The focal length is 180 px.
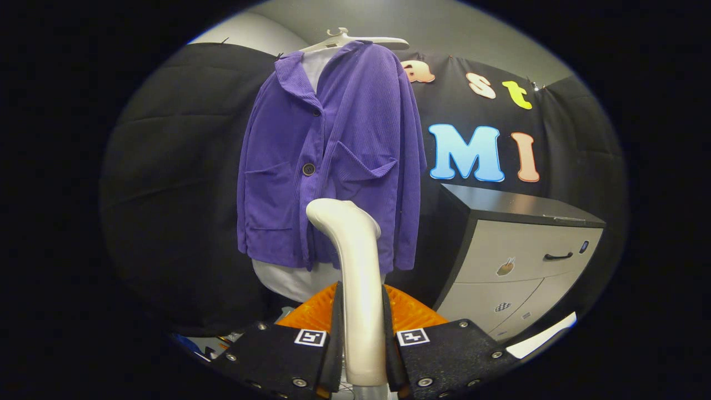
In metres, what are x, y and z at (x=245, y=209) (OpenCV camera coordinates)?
(-0.256, 0.006, 0.347)

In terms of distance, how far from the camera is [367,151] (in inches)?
10.70

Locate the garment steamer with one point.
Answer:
[358,278]

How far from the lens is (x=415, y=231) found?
0.993ft

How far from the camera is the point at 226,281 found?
677 mm

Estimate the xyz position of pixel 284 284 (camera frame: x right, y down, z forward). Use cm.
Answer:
(-17.7, 20.5, 36.1)

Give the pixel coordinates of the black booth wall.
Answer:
(178, 184)

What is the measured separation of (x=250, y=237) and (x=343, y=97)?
37.1 cm

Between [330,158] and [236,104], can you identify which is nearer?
[330,158]

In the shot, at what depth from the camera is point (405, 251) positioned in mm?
311

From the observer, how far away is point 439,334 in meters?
0.058

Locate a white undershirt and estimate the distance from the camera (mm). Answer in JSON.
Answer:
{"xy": [298, 280], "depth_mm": 344}

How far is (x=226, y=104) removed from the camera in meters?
0.582

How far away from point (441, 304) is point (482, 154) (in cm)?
73.2

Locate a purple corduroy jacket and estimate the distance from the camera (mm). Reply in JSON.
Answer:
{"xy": [333, 161], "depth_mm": 265}

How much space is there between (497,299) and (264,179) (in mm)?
558

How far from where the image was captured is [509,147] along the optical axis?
612 millimetres

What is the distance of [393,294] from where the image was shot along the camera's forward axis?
0.397 ft

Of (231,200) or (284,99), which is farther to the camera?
(231,200)

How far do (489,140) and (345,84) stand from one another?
0.739 meters

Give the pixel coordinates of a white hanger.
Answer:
(355, 40)
